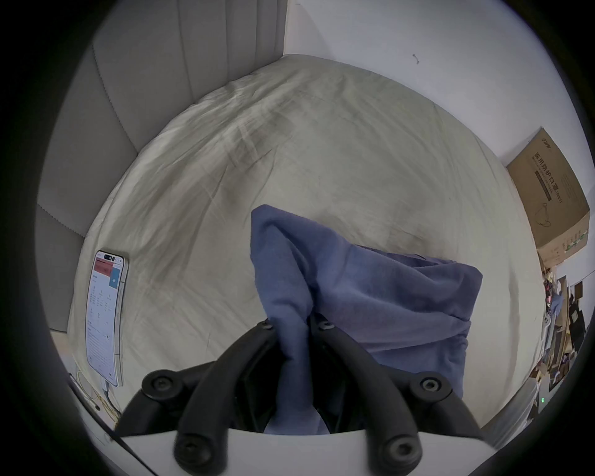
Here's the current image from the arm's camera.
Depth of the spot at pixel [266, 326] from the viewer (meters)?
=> Estimated at 0.089 m.
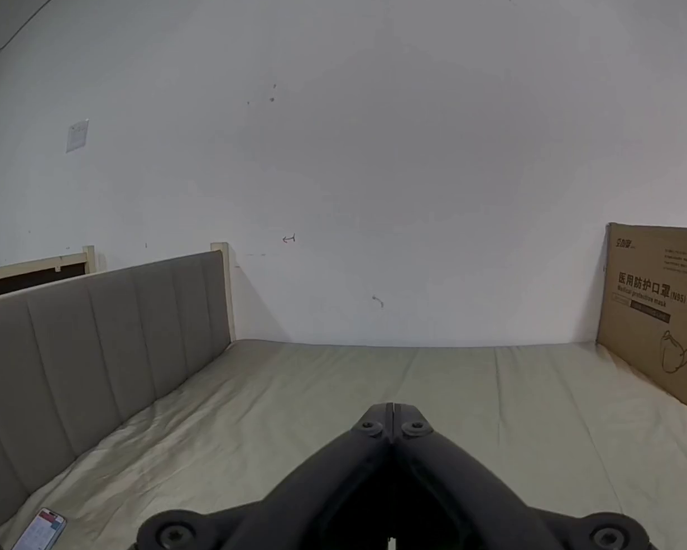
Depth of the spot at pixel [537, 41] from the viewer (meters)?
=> Estimated at 0.874 m.
